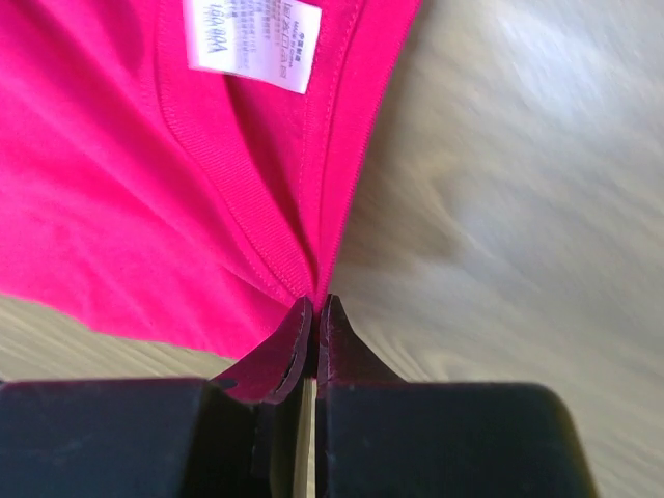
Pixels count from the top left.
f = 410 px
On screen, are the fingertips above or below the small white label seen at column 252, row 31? Below.
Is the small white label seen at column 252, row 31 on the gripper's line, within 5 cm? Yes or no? No.
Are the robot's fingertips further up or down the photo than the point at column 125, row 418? Up.
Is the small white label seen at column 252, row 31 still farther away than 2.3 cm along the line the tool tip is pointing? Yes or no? Yes.
